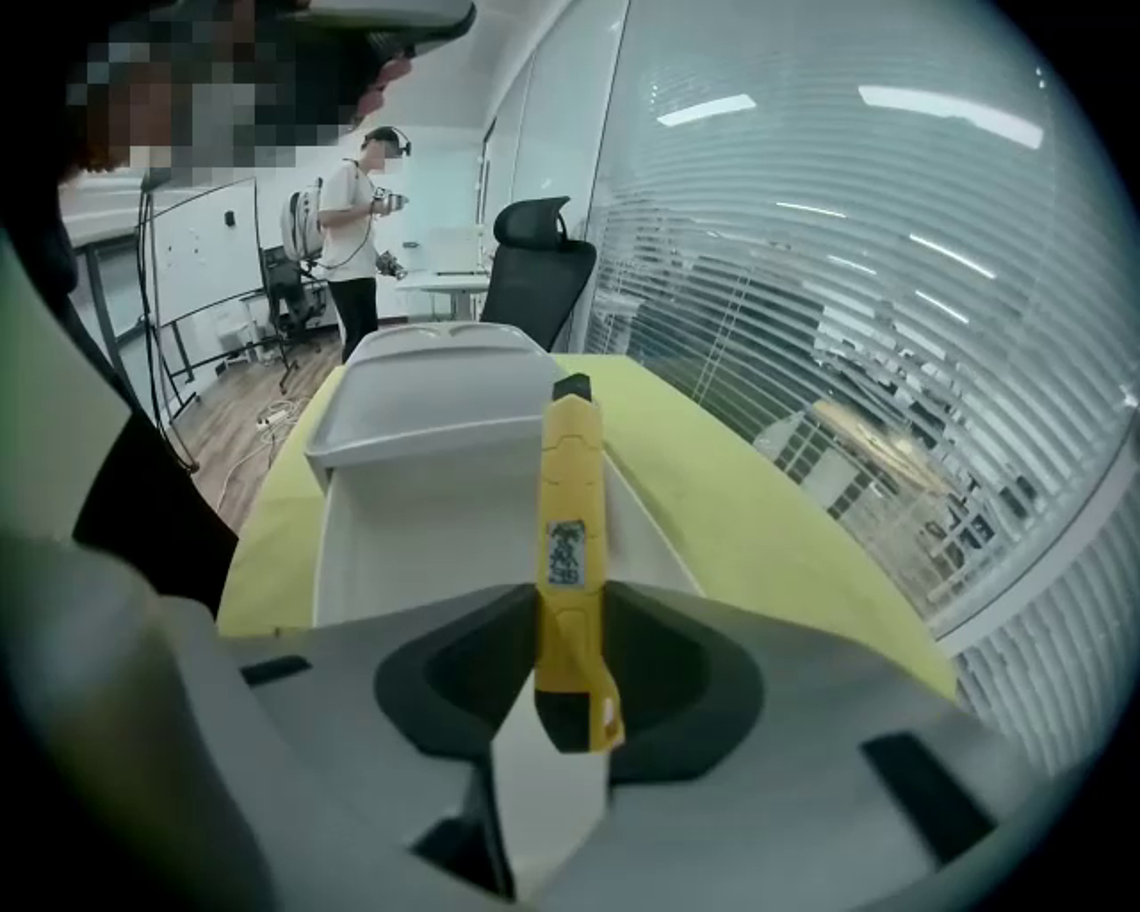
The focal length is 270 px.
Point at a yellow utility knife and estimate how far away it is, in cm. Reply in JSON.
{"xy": [576, 692], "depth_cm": 8.9}
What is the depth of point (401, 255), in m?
2.314
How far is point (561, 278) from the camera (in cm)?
66.5
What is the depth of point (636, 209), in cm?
48.1
